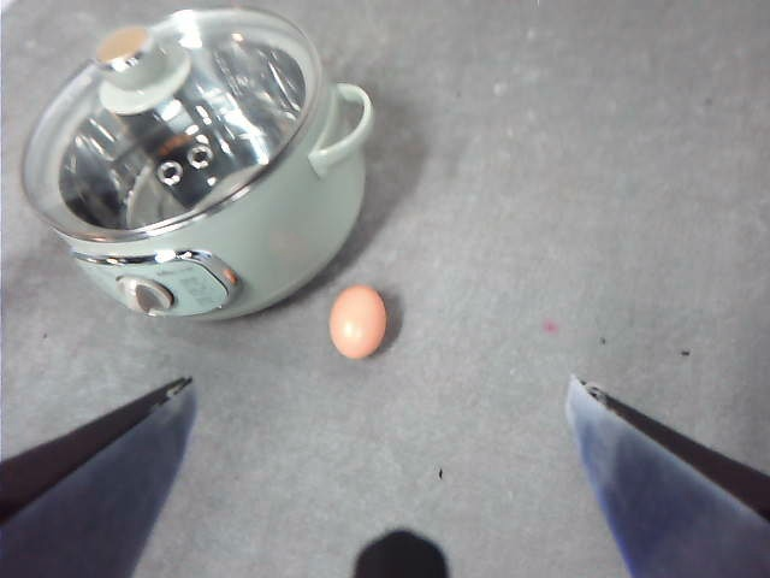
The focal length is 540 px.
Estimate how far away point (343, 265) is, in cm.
46.9
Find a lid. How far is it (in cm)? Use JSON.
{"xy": [188, 102], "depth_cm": 46.3}
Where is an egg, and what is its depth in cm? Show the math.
Position in the image: (359, 316)
Edges: (358, 285), (358, 358)
Span in the image = 358 − 285 = 73 px
Actual span ≈ 5.5 cm
Distance from the camera = focal length × actual span / span in the image = 540 × 5.5 / 73 = 40.7 cm
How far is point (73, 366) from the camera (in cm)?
47.5
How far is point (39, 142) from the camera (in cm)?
42.4
